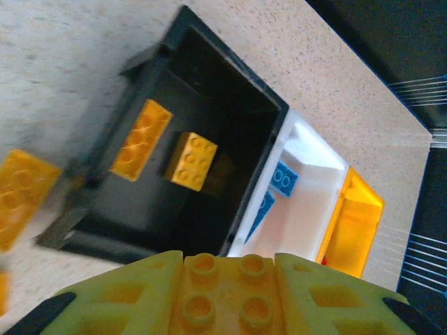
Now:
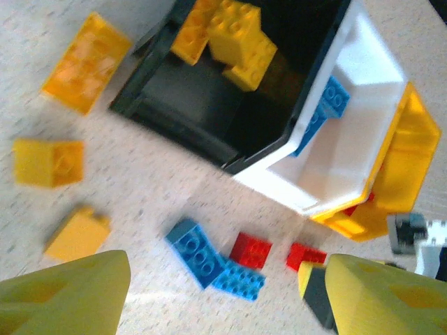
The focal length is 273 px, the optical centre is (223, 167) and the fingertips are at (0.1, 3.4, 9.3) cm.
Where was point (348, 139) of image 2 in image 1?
[296, 220]
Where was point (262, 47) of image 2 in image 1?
[202, 149]
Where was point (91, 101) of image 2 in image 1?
[15, 234]
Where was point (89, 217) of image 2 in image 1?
out of view
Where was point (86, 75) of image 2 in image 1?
[8, 211]
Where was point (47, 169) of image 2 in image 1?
out of view
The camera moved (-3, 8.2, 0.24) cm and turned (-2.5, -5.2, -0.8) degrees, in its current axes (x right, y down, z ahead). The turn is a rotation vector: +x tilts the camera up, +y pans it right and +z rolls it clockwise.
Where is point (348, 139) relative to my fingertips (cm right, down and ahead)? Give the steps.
Same point in image 1: (296, 220)
Lens distortion: small
Corrected for the turn = (296, 220) rotated by (2.5, 5.2, 0.8) degrees = (322, 210)
Parallax in y = 210 - 139 = 71 px
Pixels from centre = 210 - 167 = 43 px
Depth = (focal length · move down - pixels from centre · move ahead) / parallax = (273 · 8.2 - 43 · 0.24) / 71 = (2238.6 - 10.32) / 71 = 2228.28 / 71 = 31.4 cm
Right of the camera = (x - centre x) · depth / focal length = (348 - 223) · 31.4 / 273 = 14.4 cm
Down from the camera = (y - centre y) · depth / focal length = (139 - 167) · 31.4 / 273 = -3.2 cm
Offset = (right, down, depth) - fingertips = (14.4, -3.2, 31.4) - (0.1, 3.4, 9.3) = (14.3, -6.6, 22.1) cm
Between the fingers? no
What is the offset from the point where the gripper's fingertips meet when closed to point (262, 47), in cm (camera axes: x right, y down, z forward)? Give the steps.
Same point in image 1: (202, 149)
Lens distortion: small
Corrected for the turn = (202, 149) rotated by (2.5, 5.2, 0.8) degrees = (227, 137)
Parallax in y = 137 - 47 = 90 px
Pixels from centre = 137 - 167 = -30 px
Depth = (focal length · move down - pixels from centre · move ahead) / parallax = (273 · 8.2 - (-30) · 0.24) / 90 = (2238.6 - (-7.2)) / 90 = 2245.8 / 90 = 25.0 cm
Right of the camera = (x - centre x) · depth / focal length = (262 - 223) · 25.0 / 273 = 3.6 cm
Down from the camera = (y - centre y) · depth / focal length = (47 - 167) · 25.0 / 273 = -11.0 cm
Offset = (right, down, depth) - fingertips = (3.6, -11.0, 25.0) - (0.1, 3.4, 9.3) = (3.5, -14.4, 15.7) cm
Between the fingers? no
